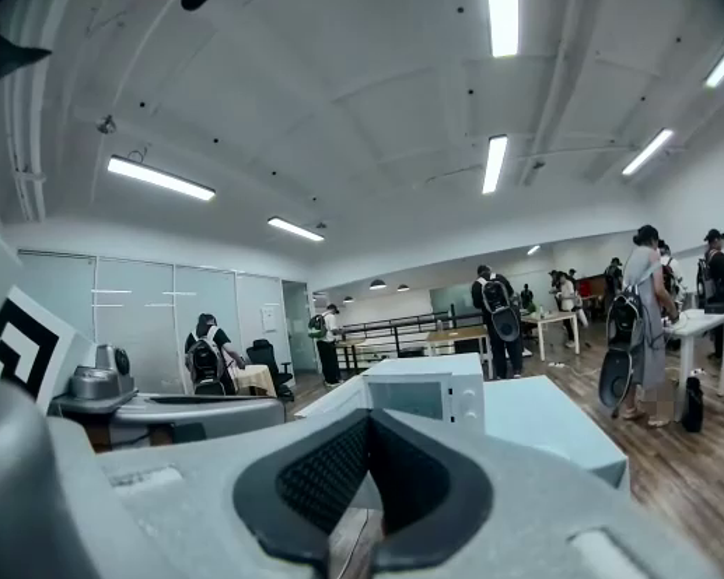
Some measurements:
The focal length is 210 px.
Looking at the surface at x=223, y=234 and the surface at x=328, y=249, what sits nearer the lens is the surface at x=223, y=234.
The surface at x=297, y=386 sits 3.89 m from the camera.
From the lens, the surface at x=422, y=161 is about 3.18 m away.
